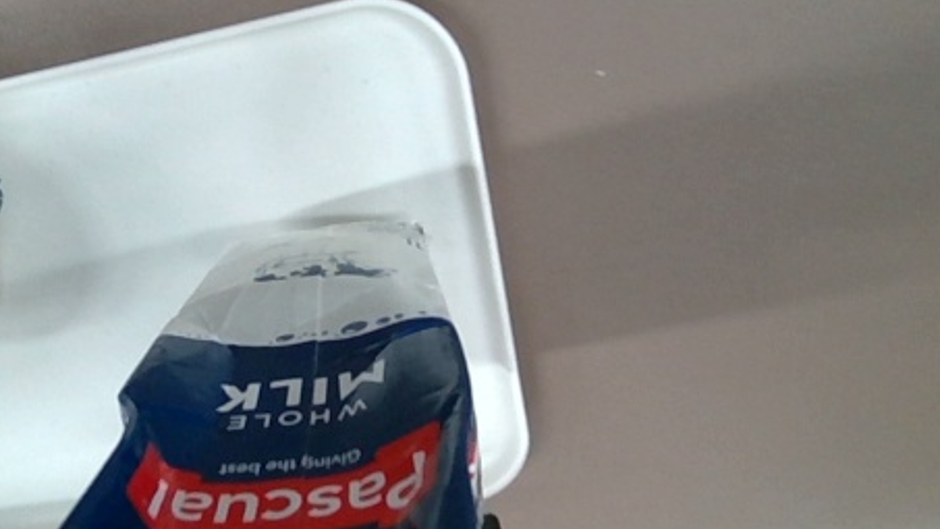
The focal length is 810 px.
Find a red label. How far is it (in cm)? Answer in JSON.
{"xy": [181, 507], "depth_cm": 13.0}
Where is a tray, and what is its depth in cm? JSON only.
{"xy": [104, 175], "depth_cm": 31.1}
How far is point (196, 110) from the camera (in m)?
0.30
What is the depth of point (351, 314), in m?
0.19
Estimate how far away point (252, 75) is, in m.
0.29
